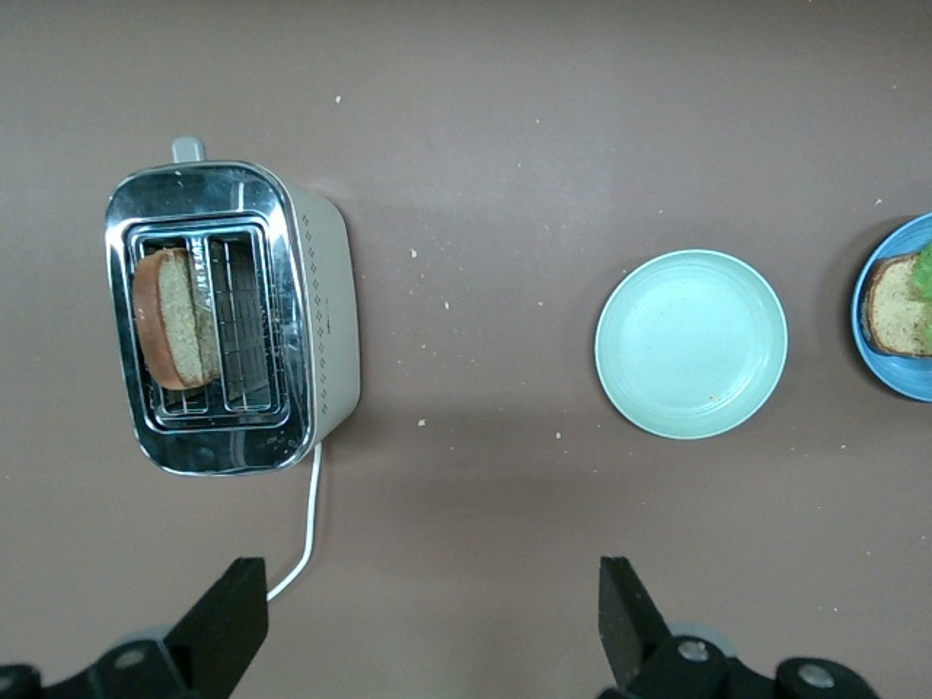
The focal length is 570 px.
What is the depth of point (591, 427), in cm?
62.1
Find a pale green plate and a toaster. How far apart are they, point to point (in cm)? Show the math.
Pale green plate: pixel (692, 345), depth ≈ 59.9 cm
Toaster: pixel (235, 312), depth ≈ 47.0 cm
Difference in the image plane ≈ 43.3 cm
Depth difference = 59.9 - 47.0 = 12.9 cm
Distance = √(difference in the image plane² + depth difference²) = √(43.3² + 12.9²) = 45.2 cm
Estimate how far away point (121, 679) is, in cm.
9.8
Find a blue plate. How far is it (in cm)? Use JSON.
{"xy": [903, 376], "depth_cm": 58.6}
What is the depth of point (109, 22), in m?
0.583
